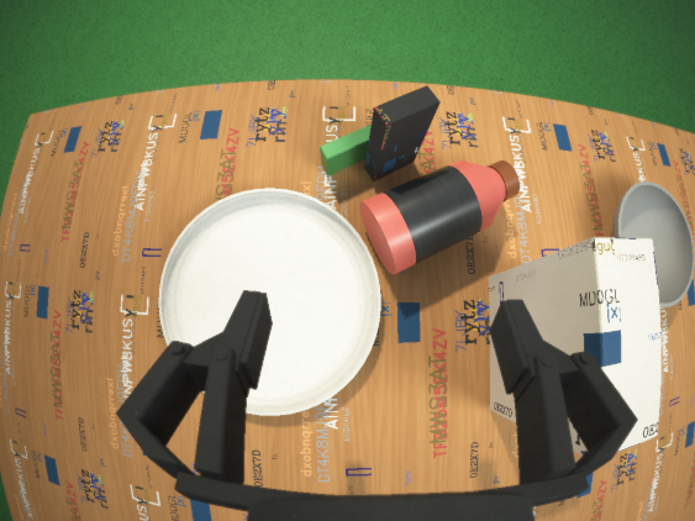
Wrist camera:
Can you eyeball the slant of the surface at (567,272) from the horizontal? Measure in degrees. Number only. 90
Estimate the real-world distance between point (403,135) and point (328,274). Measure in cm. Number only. 11
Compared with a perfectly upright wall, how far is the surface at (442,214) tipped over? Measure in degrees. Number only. 73
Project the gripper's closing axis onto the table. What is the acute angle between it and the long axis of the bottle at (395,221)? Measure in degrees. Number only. 28
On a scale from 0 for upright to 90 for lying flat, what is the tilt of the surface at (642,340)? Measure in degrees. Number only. 90
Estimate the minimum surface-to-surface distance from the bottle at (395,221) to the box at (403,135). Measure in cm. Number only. 2
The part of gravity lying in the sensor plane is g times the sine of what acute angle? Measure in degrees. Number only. 10
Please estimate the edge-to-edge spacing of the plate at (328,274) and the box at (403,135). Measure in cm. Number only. 4
